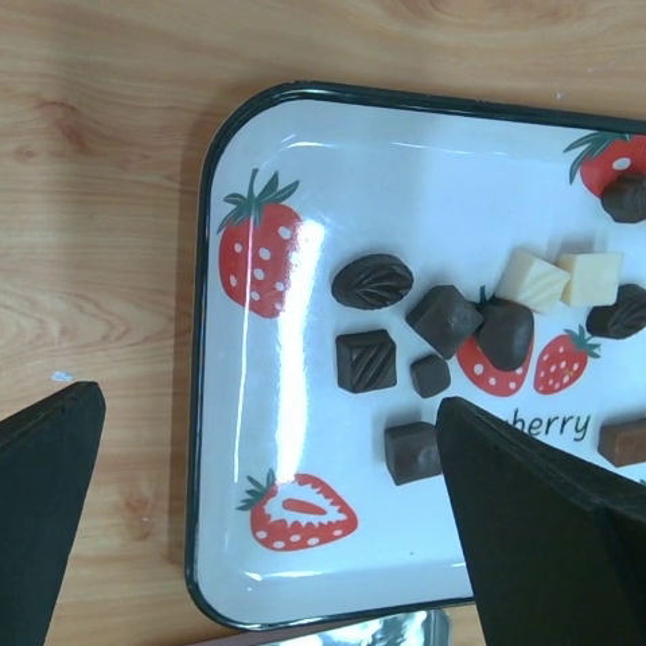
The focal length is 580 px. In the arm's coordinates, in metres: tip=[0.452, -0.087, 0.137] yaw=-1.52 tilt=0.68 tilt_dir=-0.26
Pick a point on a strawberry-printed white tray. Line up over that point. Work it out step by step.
Strawberry-printed white tray: at (353, 171)
Spot straight below the gripper: (209, 313)
Error right in the image ~ 0.064 m
Error up in the image ~ 0.062 m
Image right, in the arm's axes = (cos(yaw), sin(yaw)) = (cos(-1.52), sin(-1.52)) = (0.051, -0.999)
Image up, in the arm's axes = (-sin(yaw), cos(yaw)) = (0.999, 0.051)
Move = error right * image right + error up * image up = 0.064 * (0.051, -0.999) + 0.062 * (0.999, 0.051) = (0.065, -0.061) m
New position = tip + move = (0.452, -0.087) + (0.065, -0.061) = (0.517, -0.148) m
Distance to move = sqrt(0.065**2 + (-0.061)**2) = 0.089 m
Lined up to begin with (within 0.02 m)? 0.089 >= 0.02, so no
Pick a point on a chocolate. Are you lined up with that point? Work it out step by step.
Chocolate: at (372, 283)
Spot straight below the gripper: (209, 313)
Error right in the image ~ 0.073 m
Error up in the image ~ 0.013 m
Image right, in the arm's axes = (cos(yaw), sin(yaw)) = (cos(-1.52), sin(-1.52)) = (0.051, -0.999)
Image up, in the arm's axes = (-sin(yaw), cos(yaw)) = (0.999, 0.051)
Move = error right * image right + error up * image up = 0.073 * (0.051, -0.999) + 0.013 * (0.999, 0.051) = (0.017, -0.072) m
New position = tip + move = (0.452, -0.087) + (0.017, -0.072) = (0.469, -0.159) m
Distance to move = sqrt(0.017**2 + (-0.072)**2) = 0.074 m
Lined up (within 0.02 m)? 0.074 >= 0.02, so no
